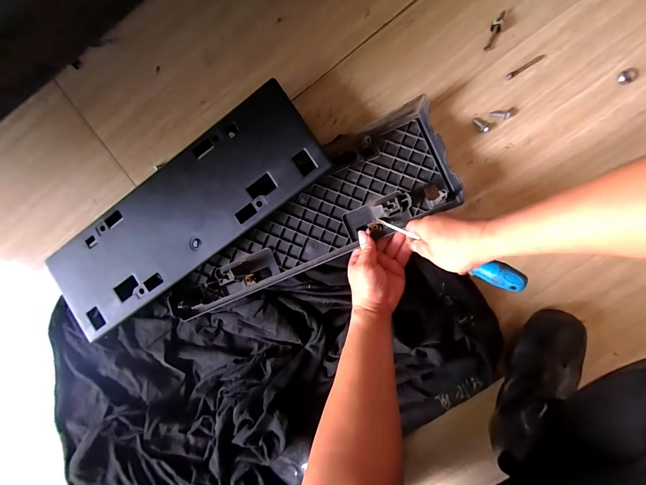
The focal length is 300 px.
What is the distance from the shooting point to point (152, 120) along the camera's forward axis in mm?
469

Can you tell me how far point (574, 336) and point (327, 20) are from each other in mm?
602

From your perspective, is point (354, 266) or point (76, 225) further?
point (76, 225)

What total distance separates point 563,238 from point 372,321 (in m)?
0.219

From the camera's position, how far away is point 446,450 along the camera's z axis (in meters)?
0.507

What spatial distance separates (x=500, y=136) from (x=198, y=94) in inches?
18.88

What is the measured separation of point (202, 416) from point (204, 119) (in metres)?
0.478

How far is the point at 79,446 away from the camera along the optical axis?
1.550ft

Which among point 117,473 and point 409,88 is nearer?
point 409,88

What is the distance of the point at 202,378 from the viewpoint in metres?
0.491

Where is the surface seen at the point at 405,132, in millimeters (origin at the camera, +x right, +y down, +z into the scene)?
(123, -164, 442)

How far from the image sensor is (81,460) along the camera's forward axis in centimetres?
48.1

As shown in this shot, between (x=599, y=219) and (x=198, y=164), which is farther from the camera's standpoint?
(x=198, y=164)

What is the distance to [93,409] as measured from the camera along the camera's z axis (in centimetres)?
50.7

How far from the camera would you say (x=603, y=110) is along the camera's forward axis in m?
0.434

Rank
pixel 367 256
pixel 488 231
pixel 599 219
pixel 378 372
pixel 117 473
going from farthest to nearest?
pixel 117 473 → pixel 367 256 → pixel 378 372 → pixel 488 231 → pixel 599 219

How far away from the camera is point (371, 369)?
342mm

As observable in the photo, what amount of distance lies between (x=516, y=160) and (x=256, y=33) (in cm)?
44.3

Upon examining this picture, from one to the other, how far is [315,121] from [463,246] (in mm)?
280

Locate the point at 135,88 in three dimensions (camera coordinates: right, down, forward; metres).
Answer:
(-0.304, -0.251, 0.479)

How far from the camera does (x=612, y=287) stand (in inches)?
17.97

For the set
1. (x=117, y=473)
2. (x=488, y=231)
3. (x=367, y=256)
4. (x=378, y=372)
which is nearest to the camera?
(x=488, y=231)

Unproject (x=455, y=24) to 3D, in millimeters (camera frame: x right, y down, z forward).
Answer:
(198, -325, 440)
